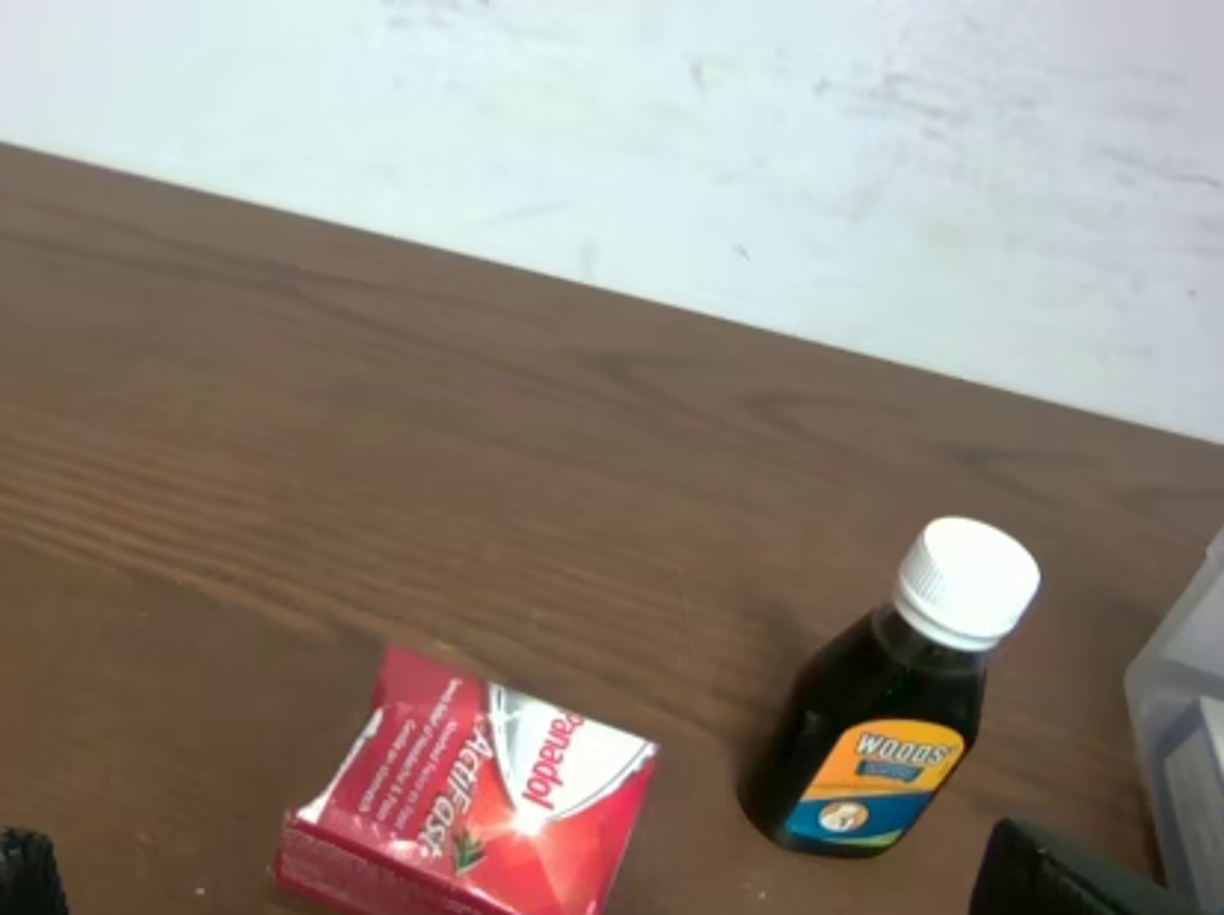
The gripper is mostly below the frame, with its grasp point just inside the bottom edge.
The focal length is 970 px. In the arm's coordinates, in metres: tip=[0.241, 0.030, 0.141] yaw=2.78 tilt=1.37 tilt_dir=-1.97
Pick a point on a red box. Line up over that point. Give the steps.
Red box: at (460, 839)
Going straight down, the gripper lands: below the picture
Error right in the picture ≈ 0.015 m
Error up in the picture ≈ 0.090 m
Picture right, in the arm's axes = (cos(yaw), sin(yaw)) = (cos(2.78), sin(2.78)) = (-0.935, 0.354)
Picture up, in the arm's axes = (-sin(yaw), cos(yaw)) = (-0.354, -0.935)
Move = error right * picture right + error up * picture up = 0.015 * (-0.935, 0.354) + 0.090 * (-0.354, -0.935) = (-0.046, -0.079) m
New position = tip + move = (0.241, 0.030) + (-0.046, -0.079) = (0.195, -0.049) m
Distance to move = sqrt((-0.046)^2 + (-0.079)^2) = 0.091 m
Already lined up (within 0.02 m)? 0.091 >= 0.02, so no
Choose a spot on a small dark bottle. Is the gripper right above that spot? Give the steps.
Small dark bottle: at (875, 738)
Going straight down, the gripper lands: below the picture
Error right in the picture ≈ 0.125 m
Error up in the picture ≈ 0.119 m
Picture right, in the arm's axes = (cos(yaw), sin(yaw)) = (cos(2.78), sin(2.78)) = (-0.935, 0.354)
Picture up, in the arm's axes = (-sin(yaw), cos(yaw)) = (-0.354, -0.935)
Move = error right * picture right + error up * picture up = 0.125 * (-0.935, 0.354) + 0.119 * (-0.354, -0.935) = (-0.159, -0.067) m
New position = tip + move = (0.241, 0.030) + (-0.159, -0.067) = (0.082, -0.037) m
Distance to move = sqrt((-0.159)^2 + (-0.067)^2) = 0.173 m
Lined up (within 0.02 m)? 0.173 >= 0.02, so no
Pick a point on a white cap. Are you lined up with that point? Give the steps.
White cap: at (967, 575)
Going straight down, the gripper lands: below the picture
Error right in the picture ≈ 0.126 m
Error up in the picture ≈ 0.124 m
Picture right, in the arm's axes = (cos(yaw), sin(yaw)) = (cos(2.78), sin(2.78)) = (-0.935, 0.354)
Picture up, in the arm's axes = (-sin(yaw), cos(yaw)) = (-0.354, -0.935)
Move = error right * picture right + error up * picture up = 0.126 * (-0.935, 0.354) + 0.124 * (-0.354, -0.935) = (-0.162, -0.071) m
New position = tip + move = (0.241, 0.030) + (-0.162, -0.071) = (0.079, -0.041) m
Distance to move = sqrt((-0.162)^2 + (-0.071)^2) = 0.177 m
Lined up (within 0.02 m)? 0.177 >= 0.02, so no
